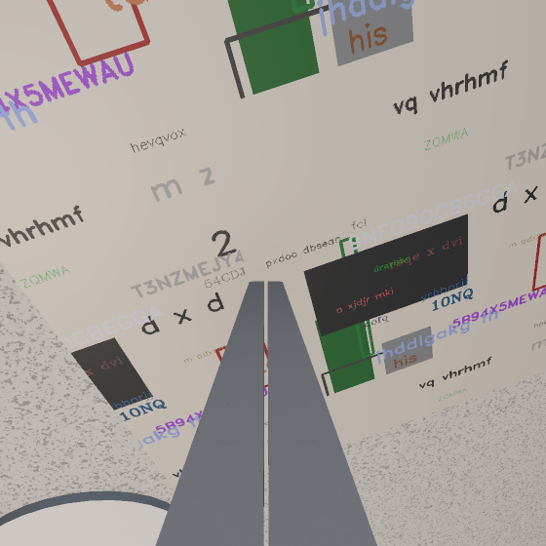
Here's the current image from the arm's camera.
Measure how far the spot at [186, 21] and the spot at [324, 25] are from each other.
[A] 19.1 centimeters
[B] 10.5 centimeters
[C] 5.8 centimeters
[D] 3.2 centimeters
D
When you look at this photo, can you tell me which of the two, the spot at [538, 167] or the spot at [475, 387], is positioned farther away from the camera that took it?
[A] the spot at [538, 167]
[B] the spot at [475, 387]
B
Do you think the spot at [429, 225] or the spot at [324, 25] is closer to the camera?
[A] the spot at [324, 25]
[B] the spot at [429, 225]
A
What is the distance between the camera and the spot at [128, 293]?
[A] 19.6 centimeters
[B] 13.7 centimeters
B
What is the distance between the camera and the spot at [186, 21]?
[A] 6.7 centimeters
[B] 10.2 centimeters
B
